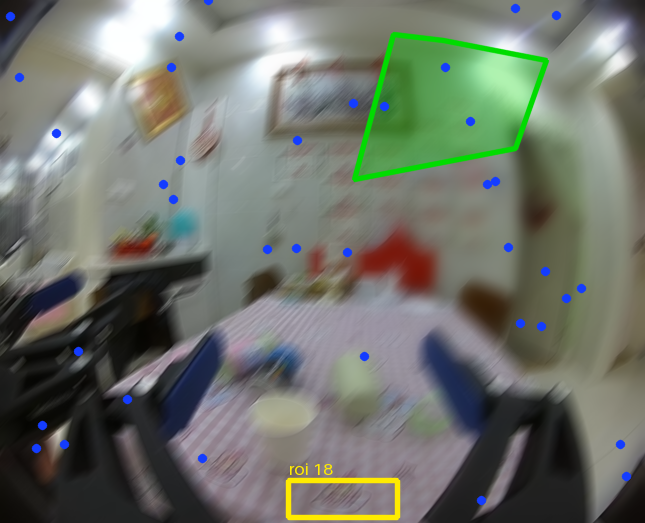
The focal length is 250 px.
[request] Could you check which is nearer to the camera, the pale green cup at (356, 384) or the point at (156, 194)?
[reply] The pale green cup at (356, 384) sits closer.
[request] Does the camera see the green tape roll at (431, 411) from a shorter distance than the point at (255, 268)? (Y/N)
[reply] Y.
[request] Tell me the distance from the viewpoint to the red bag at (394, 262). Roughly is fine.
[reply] Depth: 1.26 m.
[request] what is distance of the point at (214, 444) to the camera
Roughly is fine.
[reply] That's 0.25 m.
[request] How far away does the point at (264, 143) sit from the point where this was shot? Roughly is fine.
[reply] Its depth is about 1.54 m.
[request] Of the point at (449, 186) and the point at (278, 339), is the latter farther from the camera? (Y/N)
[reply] N.
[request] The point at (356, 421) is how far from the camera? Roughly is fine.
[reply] Looks like 0.33 m.
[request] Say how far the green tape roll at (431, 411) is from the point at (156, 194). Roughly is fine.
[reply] It comes to 1.93 m.
